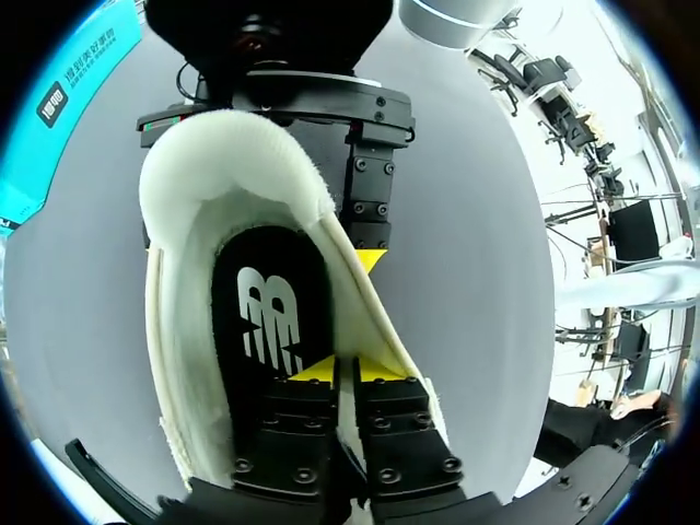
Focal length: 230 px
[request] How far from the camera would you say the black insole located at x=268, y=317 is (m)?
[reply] 0.103 meters
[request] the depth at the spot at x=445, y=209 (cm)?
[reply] 18.8 centimeters
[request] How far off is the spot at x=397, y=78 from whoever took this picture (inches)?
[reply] 8.0 inches
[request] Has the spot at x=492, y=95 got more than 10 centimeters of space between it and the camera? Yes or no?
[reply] yes
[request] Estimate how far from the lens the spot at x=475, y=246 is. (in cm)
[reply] 19.3 centimeters
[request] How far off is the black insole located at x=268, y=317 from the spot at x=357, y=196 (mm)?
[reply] 70 millimeters
